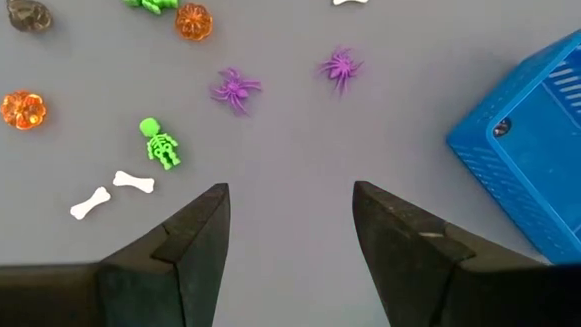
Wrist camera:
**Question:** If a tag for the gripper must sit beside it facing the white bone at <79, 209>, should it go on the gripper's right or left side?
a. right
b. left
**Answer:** b. left

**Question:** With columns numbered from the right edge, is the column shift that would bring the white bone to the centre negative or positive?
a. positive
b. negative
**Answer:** b. negative

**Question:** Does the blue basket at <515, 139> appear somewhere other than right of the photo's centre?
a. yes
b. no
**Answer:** b. no

